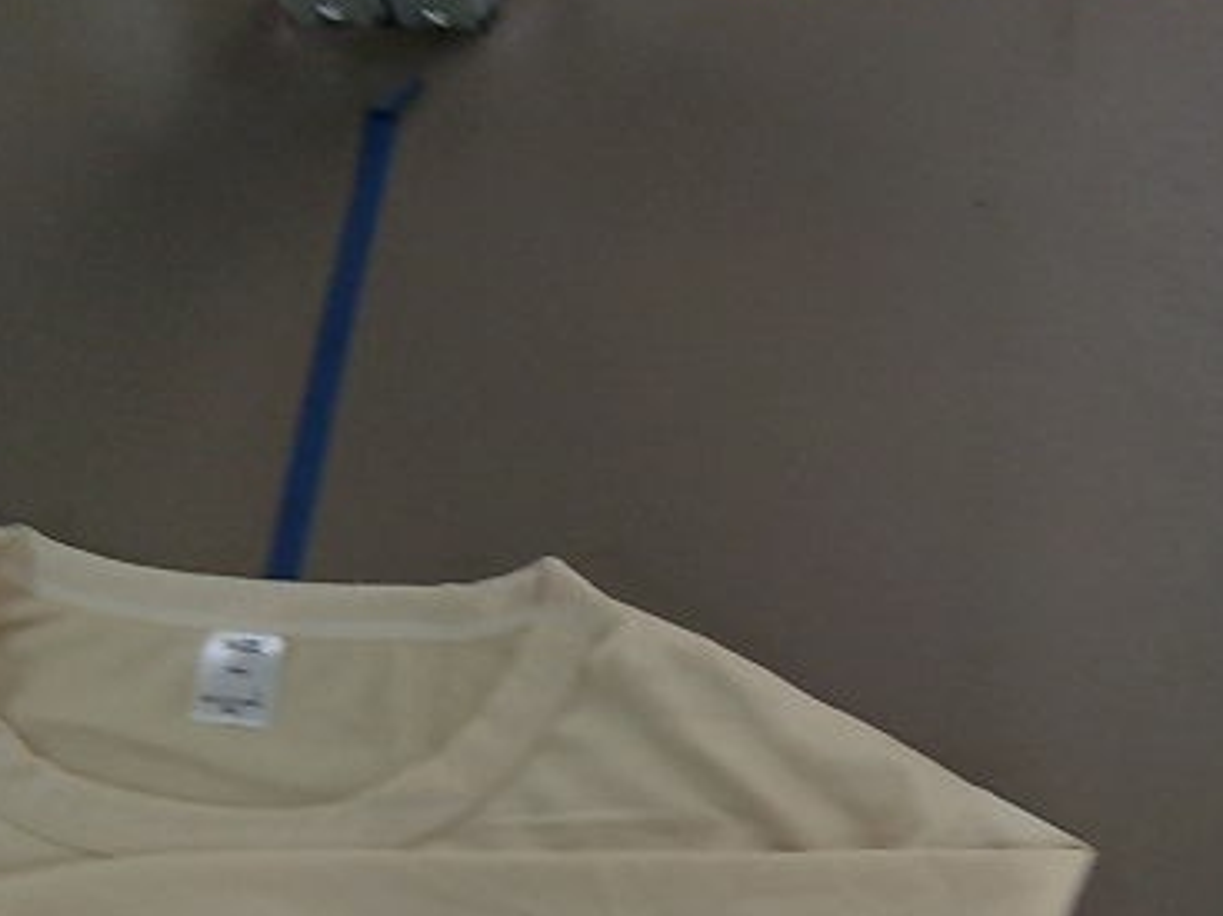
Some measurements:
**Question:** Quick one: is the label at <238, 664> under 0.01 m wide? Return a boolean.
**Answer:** False

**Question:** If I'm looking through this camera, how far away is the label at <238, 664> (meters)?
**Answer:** Somewhere near 0.420 m.

